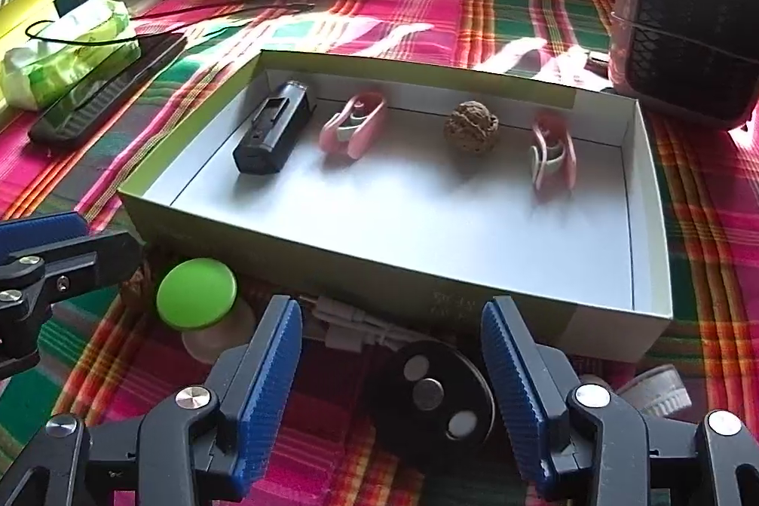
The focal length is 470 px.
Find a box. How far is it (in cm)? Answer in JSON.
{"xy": [417, 231], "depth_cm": 21.6}
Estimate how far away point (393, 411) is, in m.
0.145
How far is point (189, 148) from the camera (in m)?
0.240
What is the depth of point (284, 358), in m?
0.098
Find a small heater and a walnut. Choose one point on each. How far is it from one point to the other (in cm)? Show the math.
Small heater: pixel (698, 13), depth: about 22.2 cm
Walnut: pixel (472, 129), depth: about 23.5 cm
Gap in the image plane: about 16.5 cm
Depth gap = 23.5 - 22.2 = 1.3 cm
Straight-line distance = sqrt(gap in the image plane^2 + depth gap^2) = sqrt(16.5^2 + 1.3^2) = 16.6 cm
